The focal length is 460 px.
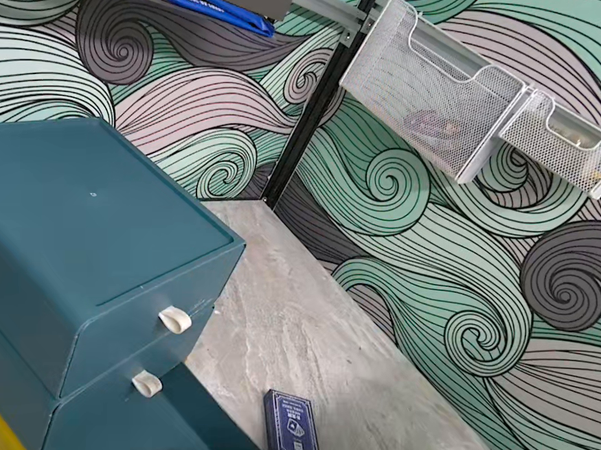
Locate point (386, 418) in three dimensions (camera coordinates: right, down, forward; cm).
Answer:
(11.7, 26.0, 67.2)

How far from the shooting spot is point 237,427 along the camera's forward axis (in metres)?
0.467

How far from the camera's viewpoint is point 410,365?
0.805 metres

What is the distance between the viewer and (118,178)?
0.374 m

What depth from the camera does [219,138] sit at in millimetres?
851

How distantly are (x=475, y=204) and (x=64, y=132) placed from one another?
24.75 inches

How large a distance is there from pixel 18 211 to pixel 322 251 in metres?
0.705

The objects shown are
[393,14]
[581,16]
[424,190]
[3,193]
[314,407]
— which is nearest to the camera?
[3,193]

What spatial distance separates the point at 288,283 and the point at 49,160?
1.703 feet

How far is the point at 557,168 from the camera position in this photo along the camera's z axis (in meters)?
0.655

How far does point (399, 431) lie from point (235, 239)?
1.395 feet

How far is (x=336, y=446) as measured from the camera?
0.579 metres

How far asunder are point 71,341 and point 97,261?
0.054 m

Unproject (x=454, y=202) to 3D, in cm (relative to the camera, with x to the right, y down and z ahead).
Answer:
(24.3, -3.1, 80.4)

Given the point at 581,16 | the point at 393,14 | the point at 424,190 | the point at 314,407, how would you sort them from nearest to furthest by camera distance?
1. the point at 314,407
2. the point at 581,16
3. the point at 393,14
4. the point at 424,190

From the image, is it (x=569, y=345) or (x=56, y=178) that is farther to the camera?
(x=569, y=345)

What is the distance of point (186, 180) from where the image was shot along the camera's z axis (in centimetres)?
85.6

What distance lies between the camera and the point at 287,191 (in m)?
0.982

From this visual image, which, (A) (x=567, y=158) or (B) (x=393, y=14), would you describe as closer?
(A) (x=567, y=158)

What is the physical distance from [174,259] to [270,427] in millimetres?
286

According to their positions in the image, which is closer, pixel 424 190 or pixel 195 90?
pixel 195 90

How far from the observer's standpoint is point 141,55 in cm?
65.7

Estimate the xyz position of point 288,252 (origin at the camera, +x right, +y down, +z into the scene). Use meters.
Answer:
(-0.030, 0.052, 0.892)
